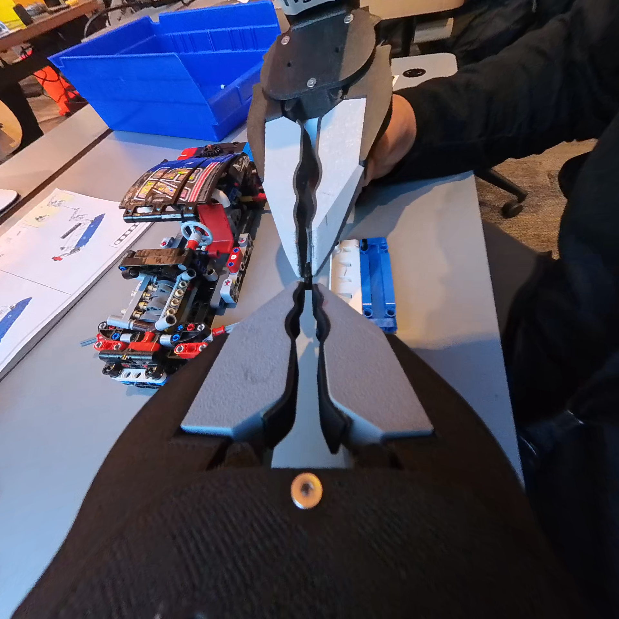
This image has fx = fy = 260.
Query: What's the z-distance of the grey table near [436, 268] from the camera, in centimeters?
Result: roughly 21.0 cm
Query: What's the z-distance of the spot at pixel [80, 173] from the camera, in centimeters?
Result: roughly 39.7 cm
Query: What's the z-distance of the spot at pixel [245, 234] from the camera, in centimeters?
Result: roughly 24.1 cm
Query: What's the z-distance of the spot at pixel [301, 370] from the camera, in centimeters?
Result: roughly 18.0 cm
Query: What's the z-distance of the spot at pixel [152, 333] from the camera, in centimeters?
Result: roughly 18.3 cm
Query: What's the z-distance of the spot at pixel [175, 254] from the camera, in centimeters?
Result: roughly 18.5 cm
